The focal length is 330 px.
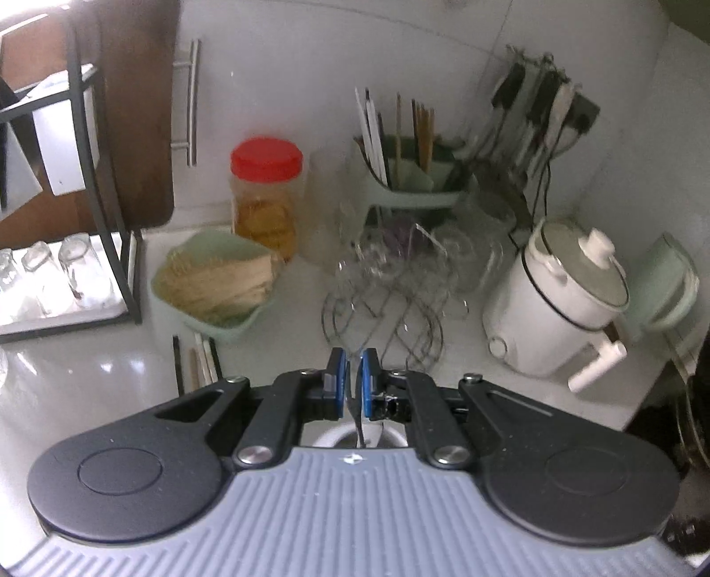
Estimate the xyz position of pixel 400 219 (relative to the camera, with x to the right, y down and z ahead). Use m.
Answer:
(0.054, -0.071, 0.386)

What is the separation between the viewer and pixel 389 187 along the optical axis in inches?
17.09

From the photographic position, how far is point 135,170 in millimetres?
310

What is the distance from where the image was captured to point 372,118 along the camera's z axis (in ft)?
1.15

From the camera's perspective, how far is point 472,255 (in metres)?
0.38

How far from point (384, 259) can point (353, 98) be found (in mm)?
243

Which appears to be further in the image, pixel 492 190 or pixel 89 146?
pixel 492 190

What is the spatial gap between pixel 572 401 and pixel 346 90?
585mm

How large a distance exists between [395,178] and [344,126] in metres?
0.11

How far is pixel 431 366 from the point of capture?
16.54 inches

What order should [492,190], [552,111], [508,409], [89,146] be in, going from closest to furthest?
1. [508,409]
2. [89,146]
3. [552,111]
4. [492,190]

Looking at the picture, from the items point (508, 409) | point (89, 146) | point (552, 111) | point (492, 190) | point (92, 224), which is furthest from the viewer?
point (492, 190)

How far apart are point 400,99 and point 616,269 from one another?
39.1cm

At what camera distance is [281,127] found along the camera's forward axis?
416 mm

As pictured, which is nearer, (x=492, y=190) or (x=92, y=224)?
(x=92, y=224)

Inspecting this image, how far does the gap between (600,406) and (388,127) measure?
59.1cm

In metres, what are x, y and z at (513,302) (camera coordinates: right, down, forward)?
(0.216, 0.032, 0.416)

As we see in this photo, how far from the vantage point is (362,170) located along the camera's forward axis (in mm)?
435

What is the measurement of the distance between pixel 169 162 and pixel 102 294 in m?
0.19

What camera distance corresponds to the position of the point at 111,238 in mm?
262

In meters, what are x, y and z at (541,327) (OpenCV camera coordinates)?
(0.241, 0.062, 0.379)

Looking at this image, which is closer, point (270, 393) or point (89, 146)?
point (270, 393)

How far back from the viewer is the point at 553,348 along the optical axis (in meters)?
0.39
